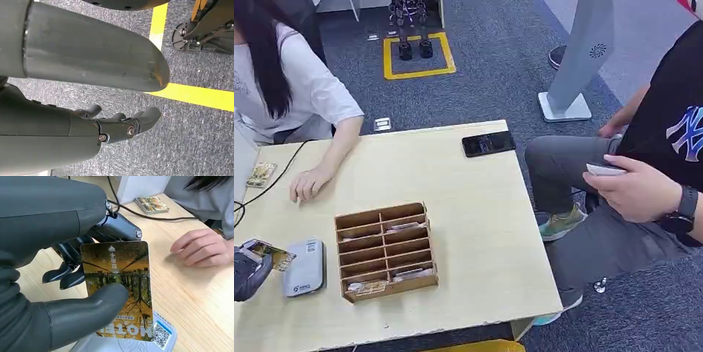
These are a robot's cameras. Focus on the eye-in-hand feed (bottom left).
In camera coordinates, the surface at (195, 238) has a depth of 26 centimetres.
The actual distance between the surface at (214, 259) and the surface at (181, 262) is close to 6 centimetres.
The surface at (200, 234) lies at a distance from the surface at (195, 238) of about 1 centimetre.
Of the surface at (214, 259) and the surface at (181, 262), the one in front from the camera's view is the surface at (214, 259).
